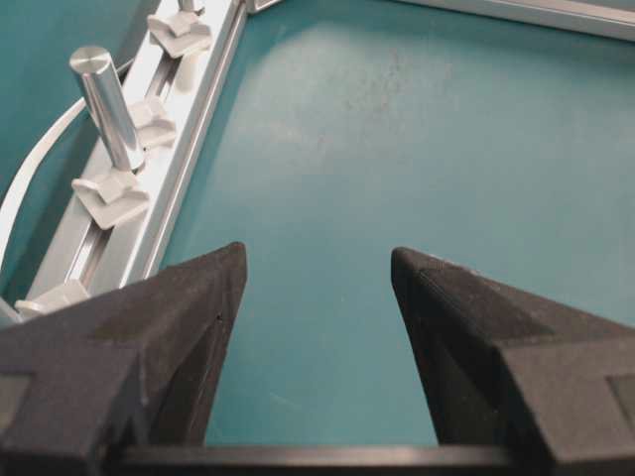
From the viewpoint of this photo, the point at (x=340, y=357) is 0.228 meters away.
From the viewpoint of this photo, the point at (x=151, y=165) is 0.227 meters away.
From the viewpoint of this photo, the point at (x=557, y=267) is 0.248 meters away.
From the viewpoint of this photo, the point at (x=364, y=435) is 0.215 meters away.
